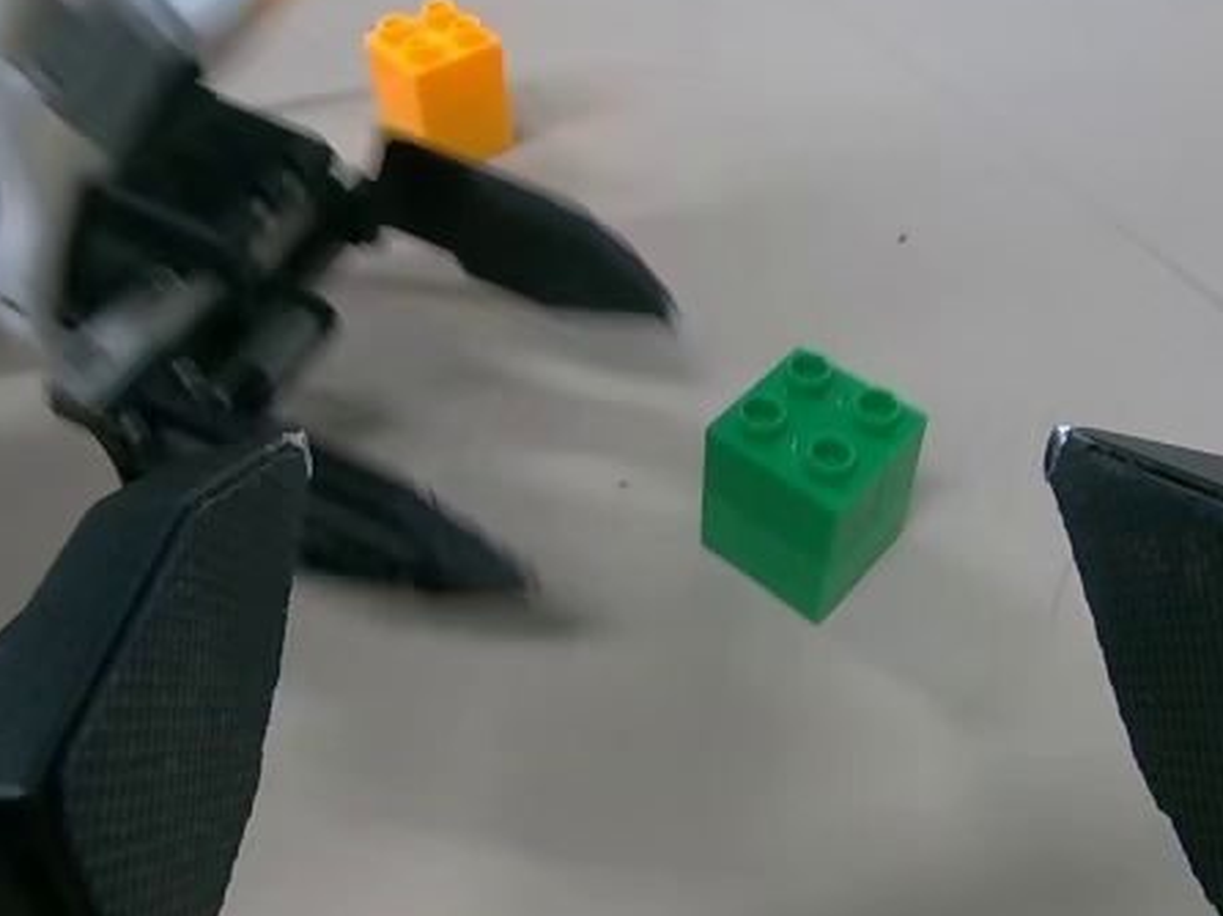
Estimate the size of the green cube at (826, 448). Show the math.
Physical size ≈ 4.4 cm
Edge pixels: (742, 568), (872, 384)
Apparent size = √((872 - 742)² + (568 - 384)²) = 225 px
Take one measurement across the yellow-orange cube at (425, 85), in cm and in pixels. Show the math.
Physical size ≈ 3.9 cm
Edge pixels: (376, 96), (502, 69)
Apparent size = √((502 - 376)² + (96 - 69)²) = 129 px
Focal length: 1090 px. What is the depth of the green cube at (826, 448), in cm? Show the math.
Depth = focal length · physical size / apparent size = 1090 · 4.4 / 225 = 21.3 cm
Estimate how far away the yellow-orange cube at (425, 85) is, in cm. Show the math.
Depth = focal length · physical size / apparent size = 1090 · 3.9 / 129 = 33.0 cm
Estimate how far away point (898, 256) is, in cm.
28.5
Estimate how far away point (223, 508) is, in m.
0.080
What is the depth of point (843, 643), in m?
0.207
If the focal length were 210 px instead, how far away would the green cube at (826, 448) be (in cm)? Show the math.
Depth = focal length · physical size / apparent size = 210 · 4.4 / 225 = 4.1 cm
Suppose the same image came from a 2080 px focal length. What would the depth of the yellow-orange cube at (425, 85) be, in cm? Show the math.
Depth = focal length · physical size / apparent size = 2080 · 3.9 / 129 = 62.9 cm
